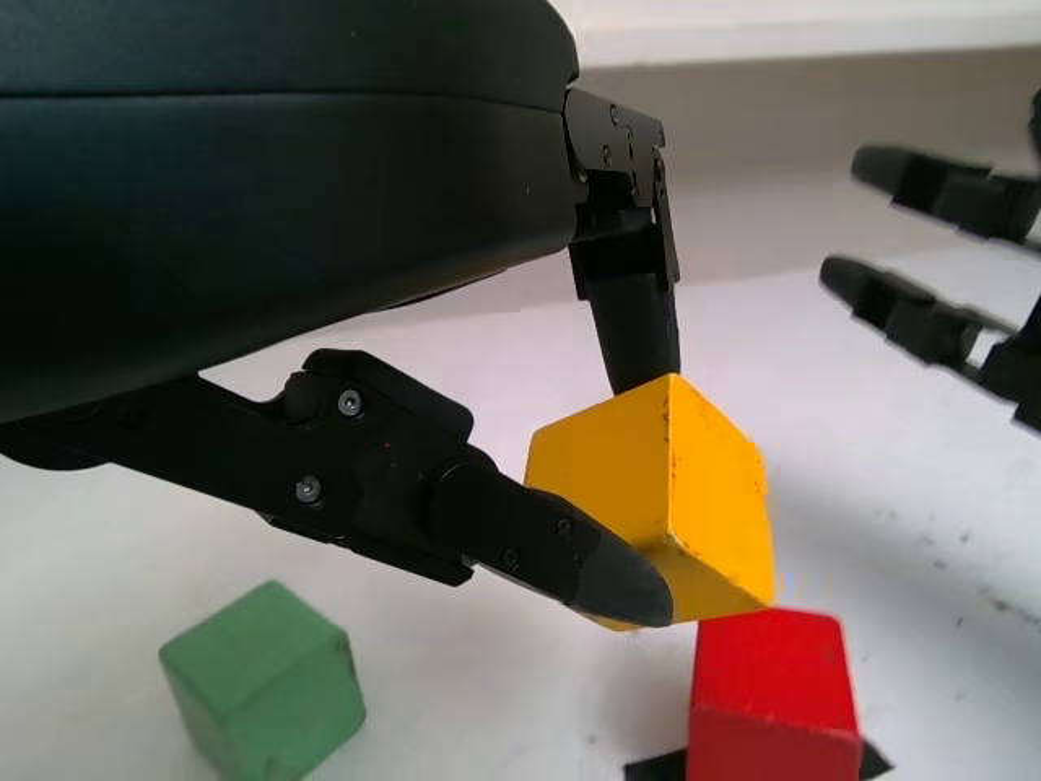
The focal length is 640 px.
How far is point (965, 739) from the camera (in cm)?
20.8
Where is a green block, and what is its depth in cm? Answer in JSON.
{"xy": [264, 680], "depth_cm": 19.2}
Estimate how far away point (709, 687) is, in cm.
18.5
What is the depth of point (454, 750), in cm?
21.5
